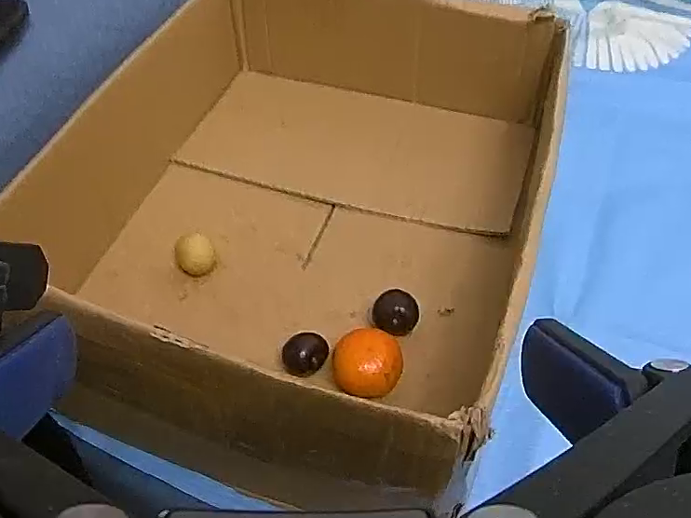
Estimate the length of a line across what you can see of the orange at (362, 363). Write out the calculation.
Physical span ≈ 3.8 cm
Endpoints: (331, 363), (402, 363)
Span in pixels = 402 - 331 = 71 px
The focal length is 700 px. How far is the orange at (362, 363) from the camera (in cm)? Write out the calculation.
Depth = focal length · physical span / span in pixels = 700 · 3.8 / 71 = 37.5 cm
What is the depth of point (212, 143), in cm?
55.0
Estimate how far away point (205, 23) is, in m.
0.552
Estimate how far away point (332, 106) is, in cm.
57.8
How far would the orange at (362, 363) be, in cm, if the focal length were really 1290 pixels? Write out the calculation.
Depth = focal length · physical span / span in pixels = 1290 · 3.8 / 71 = 69.0 cm
